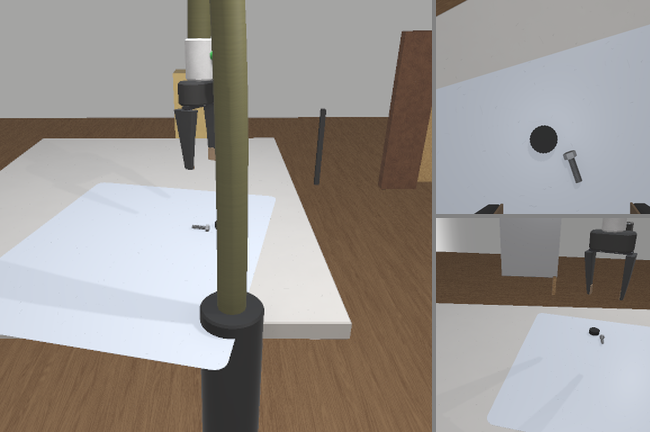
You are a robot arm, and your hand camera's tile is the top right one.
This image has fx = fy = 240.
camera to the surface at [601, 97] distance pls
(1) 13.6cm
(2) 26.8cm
(2)
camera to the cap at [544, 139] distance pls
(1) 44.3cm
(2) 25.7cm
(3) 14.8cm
(2)
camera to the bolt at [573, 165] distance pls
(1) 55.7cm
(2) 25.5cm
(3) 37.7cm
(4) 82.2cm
(2)
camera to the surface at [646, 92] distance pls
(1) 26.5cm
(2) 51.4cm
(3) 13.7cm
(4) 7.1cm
(1)
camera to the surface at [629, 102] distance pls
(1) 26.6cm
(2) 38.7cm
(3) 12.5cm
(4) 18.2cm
(1)
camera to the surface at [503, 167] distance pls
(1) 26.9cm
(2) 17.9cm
(1)
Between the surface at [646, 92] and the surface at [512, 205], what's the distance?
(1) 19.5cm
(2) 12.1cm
(1)
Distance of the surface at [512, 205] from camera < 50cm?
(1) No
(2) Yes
(2)
